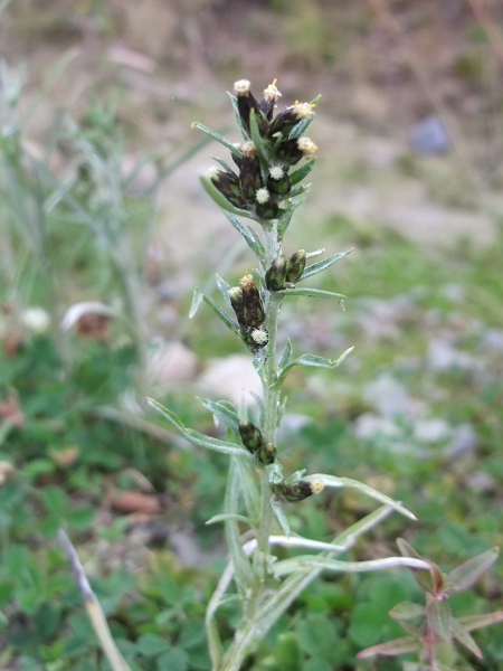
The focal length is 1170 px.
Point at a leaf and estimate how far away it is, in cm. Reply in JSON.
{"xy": [338, 564], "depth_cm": 13.9}
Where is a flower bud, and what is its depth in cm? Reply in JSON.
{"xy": [249, 172], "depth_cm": 13.4}
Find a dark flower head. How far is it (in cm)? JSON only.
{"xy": [246, 102], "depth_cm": 13.3}
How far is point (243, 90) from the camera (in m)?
0.132
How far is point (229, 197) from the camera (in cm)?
13.7
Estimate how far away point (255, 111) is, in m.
0.134
